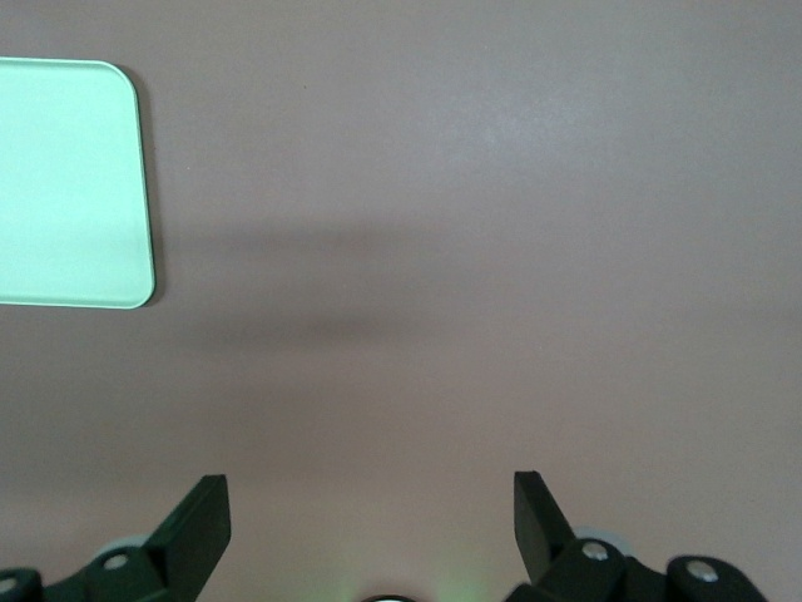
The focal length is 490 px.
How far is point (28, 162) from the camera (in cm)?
53.6
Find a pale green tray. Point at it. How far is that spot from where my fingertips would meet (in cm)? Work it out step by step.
Where the fingertips would meet: at (372, 479), depth: about 16.4 cm
Pale green tray: at (73, 200), depth: about 54.6 cm
Ahead = object depth - fingertip depth = 54.6 - 16.4 = 38.2 cm
Right of the fingertips: about -36.5 cm
Down from the fingertips: about -17.7 cm
Straight-line distance = sqrt(ahead^2 + right^2 + down^2) = sqrt(38.2^2 + (-36.5)^2 + (-17.7)^2) = 55.7 cm
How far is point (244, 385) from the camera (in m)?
0.60
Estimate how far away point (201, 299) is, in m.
0.57
